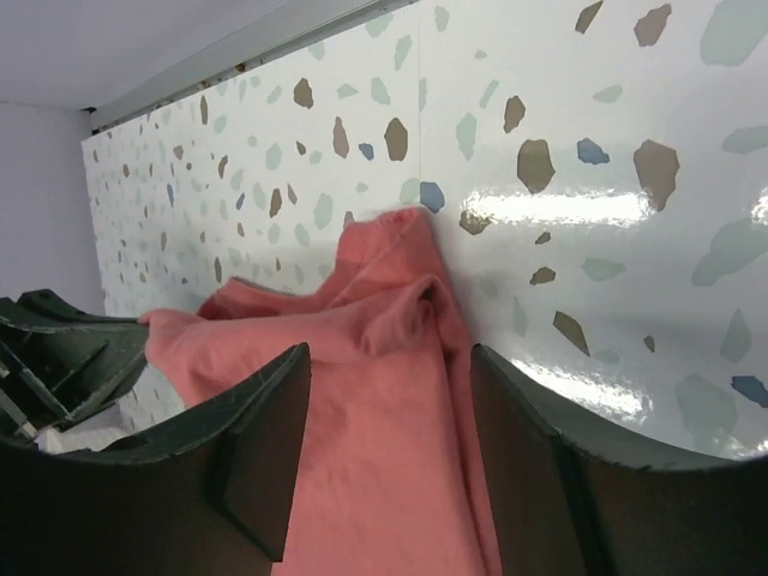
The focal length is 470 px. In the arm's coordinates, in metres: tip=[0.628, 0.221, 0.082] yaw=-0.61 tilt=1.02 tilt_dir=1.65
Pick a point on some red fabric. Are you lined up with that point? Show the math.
Red fabric: at (390, 501)
Going straight down, the gripper lands at: (496, 324)
Gap right in the image ≈ -0.043 m
Gap up in the image ≈ -0.089 m
Image right, in the arm's axes = (cos(yaw), sin(yaw)) = (cos(-0.61), sin(-0.61)) = (0.820, -0.573)
Image up, in the arm's axes = (-sin(yaw), cos(yaw)) = (0.573, 0.820)
Move = gap right * image right + gap up * image up = -0.043 * (0.820, -0.573) + (-0.089) * (0.573, 0.820) = (-0.086, -0.048) m
Goal = tip + move = (0.628, 0.221) + (-0.086, -0.048) = (0.542, 0.173) m
Distance to move = sqrt((-0.086)^2 + (-0.048)^2) = 0.098 m
Lined up (within 0.02 m)? 0.098 >= 0.02, so no
